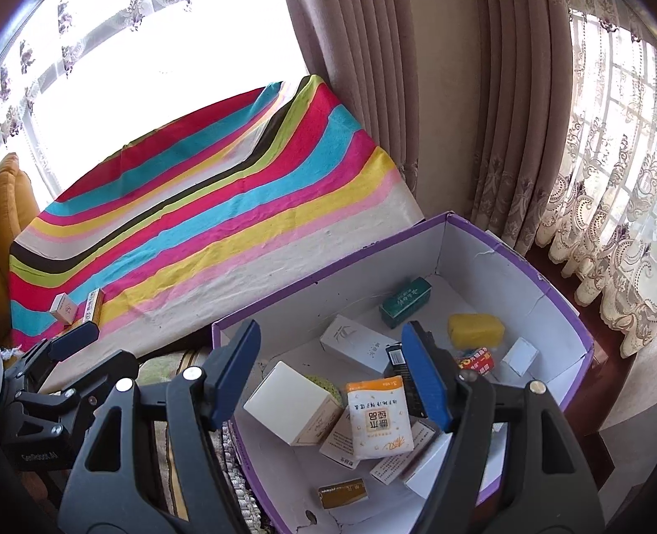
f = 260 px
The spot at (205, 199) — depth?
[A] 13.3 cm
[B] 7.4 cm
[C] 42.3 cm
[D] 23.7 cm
C
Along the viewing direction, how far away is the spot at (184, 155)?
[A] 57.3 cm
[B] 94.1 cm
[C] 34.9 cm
A
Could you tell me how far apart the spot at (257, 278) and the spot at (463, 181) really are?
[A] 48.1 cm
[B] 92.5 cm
B
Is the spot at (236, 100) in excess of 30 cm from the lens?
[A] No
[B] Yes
B
